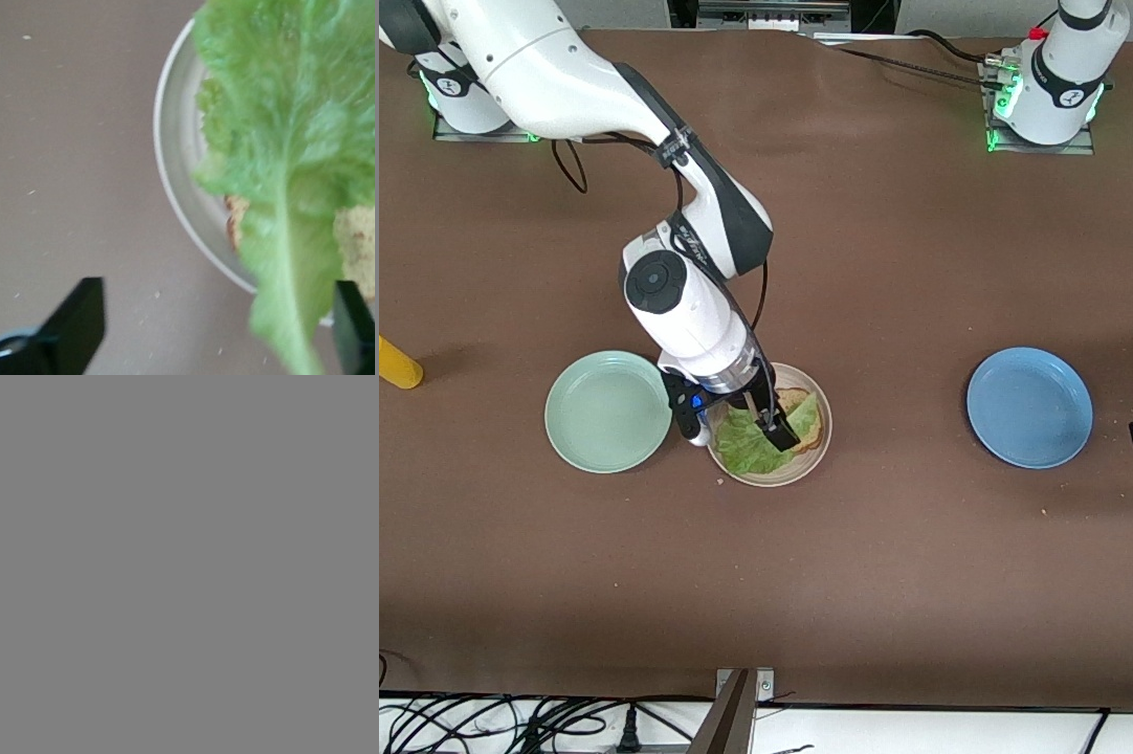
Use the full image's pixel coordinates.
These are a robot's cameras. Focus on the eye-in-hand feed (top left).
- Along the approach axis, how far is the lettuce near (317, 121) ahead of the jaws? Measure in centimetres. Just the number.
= 2.9
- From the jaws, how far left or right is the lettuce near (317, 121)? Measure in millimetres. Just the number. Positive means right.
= 38
